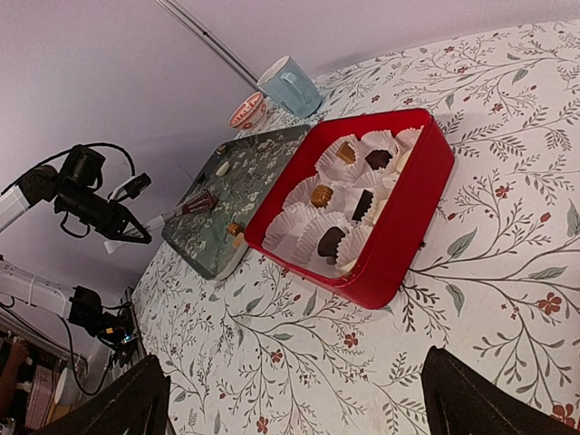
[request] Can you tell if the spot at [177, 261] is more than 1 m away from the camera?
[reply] no
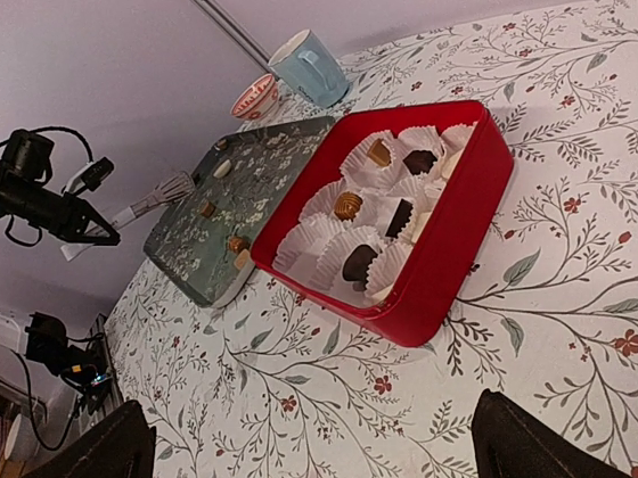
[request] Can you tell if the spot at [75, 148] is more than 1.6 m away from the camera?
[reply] no
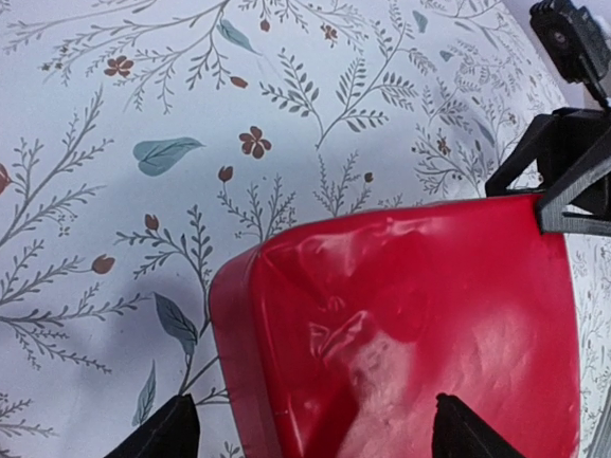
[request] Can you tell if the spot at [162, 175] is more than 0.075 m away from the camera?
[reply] yes
